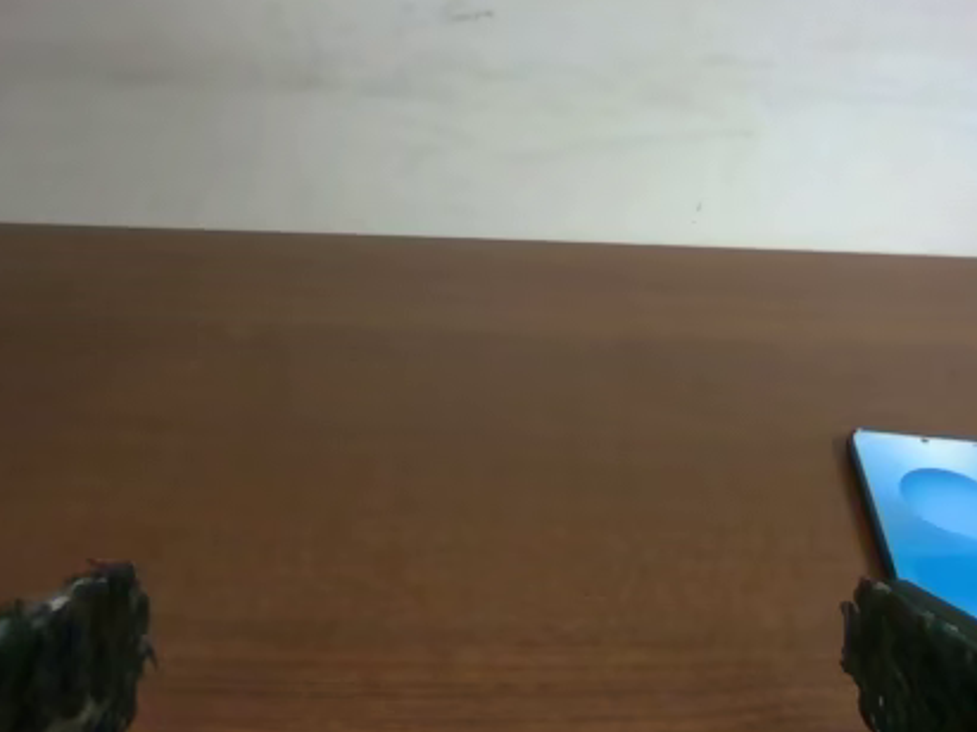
With respect to the fingers, the phone is located on the right.
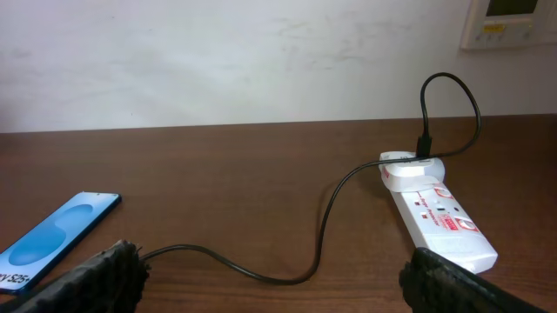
With respect to the fingers, the phone is located on the left.
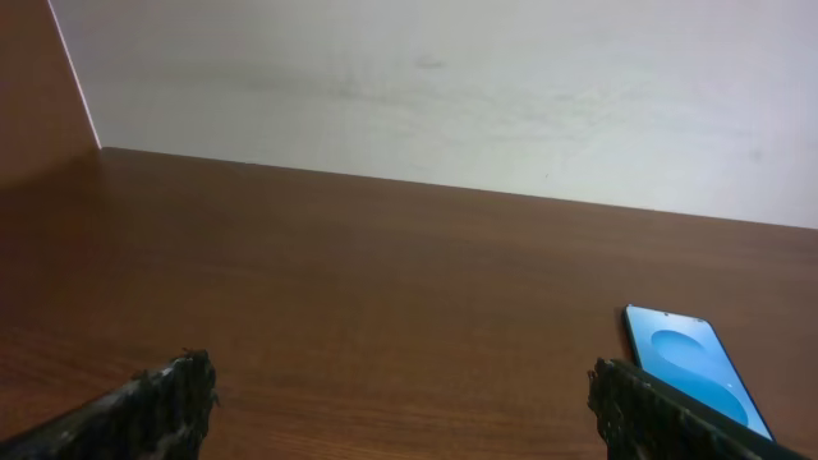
With respect to the fingers, the phone is located on the right.
